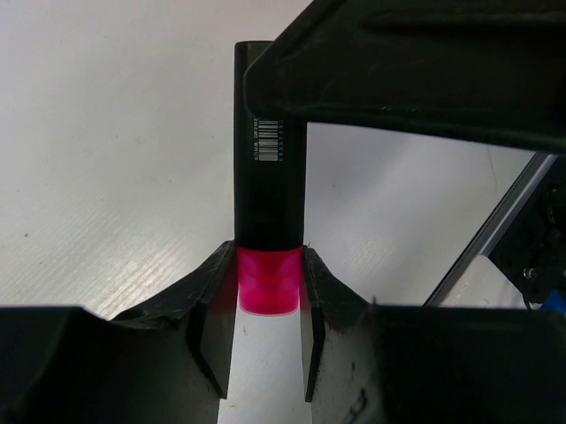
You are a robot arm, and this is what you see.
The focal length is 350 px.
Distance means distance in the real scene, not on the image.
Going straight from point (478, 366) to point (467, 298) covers 338 millimeters.
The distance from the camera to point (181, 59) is 293 millimeters.
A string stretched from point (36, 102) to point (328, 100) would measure 276 millimeters.
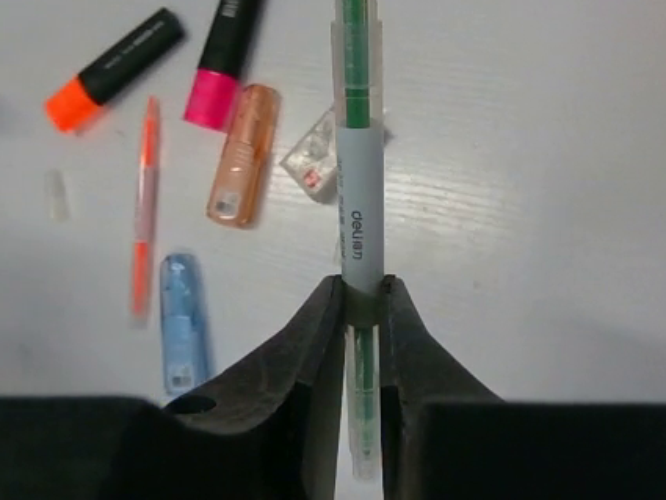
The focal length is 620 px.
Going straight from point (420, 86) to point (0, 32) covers 313 millimeters.
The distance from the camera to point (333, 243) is 351 millimeters.
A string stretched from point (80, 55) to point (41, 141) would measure 65 millimeters.
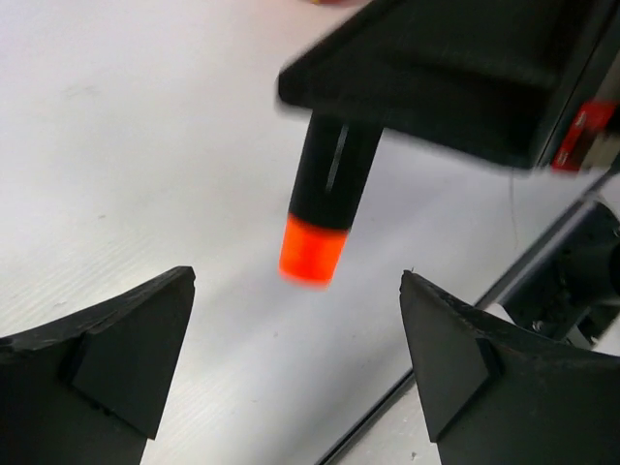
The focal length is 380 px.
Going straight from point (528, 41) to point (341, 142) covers 64 millimeters.
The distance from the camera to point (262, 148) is 364 millimeters.
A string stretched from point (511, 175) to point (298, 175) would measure 373 millimeters.
